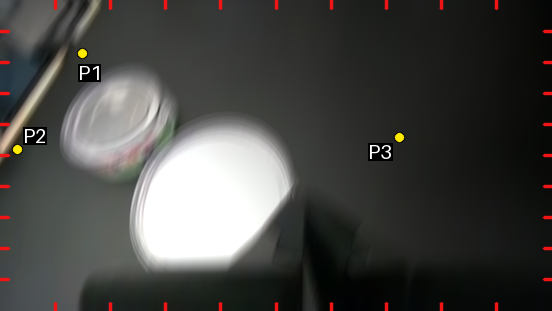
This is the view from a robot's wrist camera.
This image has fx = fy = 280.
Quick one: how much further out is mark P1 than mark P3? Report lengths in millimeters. 115 millimetres
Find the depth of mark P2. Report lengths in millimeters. 273 millimetres
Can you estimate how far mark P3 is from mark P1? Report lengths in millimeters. 356 millimetres
